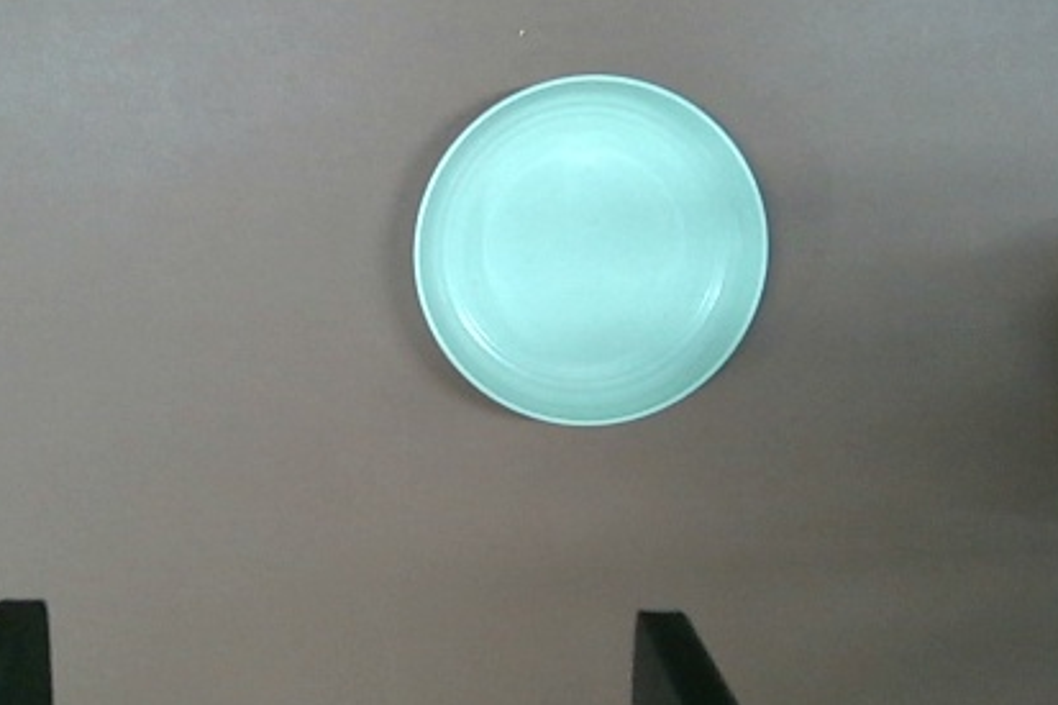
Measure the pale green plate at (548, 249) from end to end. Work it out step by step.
Actual span ≈ 18.4 cm
Edges: (416, 249), (767, 249)
Span in the image = 767 - 416 = 351 px
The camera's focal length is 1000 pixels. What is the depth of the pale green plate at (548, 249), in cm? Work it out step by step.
Depth = focal length × actual span / span in the image = 1000 × 18.4 / 351 = 52.4 cm
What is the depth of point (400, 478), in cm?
56.3
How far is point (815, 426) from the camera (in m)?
0.55
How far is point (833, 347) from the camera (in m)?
0.54
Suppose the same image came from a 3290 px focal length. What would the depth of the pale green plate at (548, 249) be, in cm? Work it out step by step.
Depth = focal length × actual span / span in the image = 3290 × 18.4 / 351 = 172.5 cm
